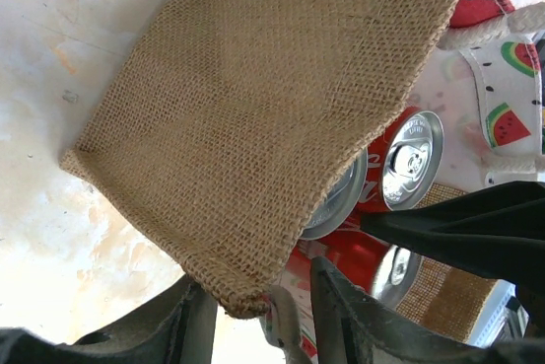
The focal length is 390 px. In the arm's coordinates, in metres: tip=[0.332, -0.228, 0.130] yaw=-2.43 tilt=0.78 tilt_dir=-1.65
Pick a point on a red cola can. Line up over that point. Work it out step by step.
Red cola can: at (406, 154)
Spot straight below the gripper: (158, 193)
Offset right in the image ≈ 0.090 m
Offset up in the image ≈ 0.032 m
Image right, in the arm's axes = (cos(yaw), sin(yaw)) = (cos(-2.43), sin(-2.43)) = (-0.757, -0.653)
Image up, in the arm's axes = (-sin(yaw), cos(yaw)) = (0.653, -0.757)
Move = offset right * image right + offset up * image up = 0.090 * (-0.757, -0.653) + 0.032 * (0.653, -0.757) = (-0.047, -0.083) m
Target = tip + move = (0.332, -0.228) + (-0.047, -0.083) = (0.285, -0.311) m
Length of the move = sqrt((-0.047)^2 + (-0.083)^2) = 0.095 m
Already lined up (within 0.02 m)? 0.095 >= 0.02, so no
